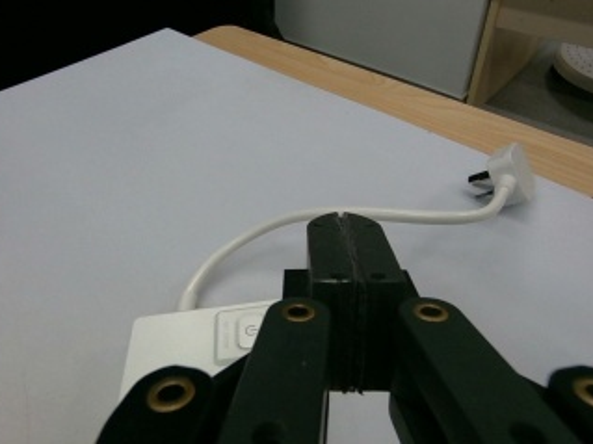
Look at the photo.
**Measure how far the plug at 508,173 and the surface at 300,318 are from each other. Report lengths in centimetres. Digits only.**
23.1

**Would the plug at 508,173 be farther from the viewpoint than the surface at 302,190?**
no

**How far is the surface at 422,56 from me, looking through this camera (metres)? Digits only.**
1.381

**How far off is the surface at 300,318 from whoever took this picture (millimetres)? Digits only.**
69

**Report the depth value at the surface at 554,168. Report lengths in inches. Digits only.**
12.9

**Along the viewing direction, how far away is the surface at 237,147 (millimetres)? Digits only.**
345

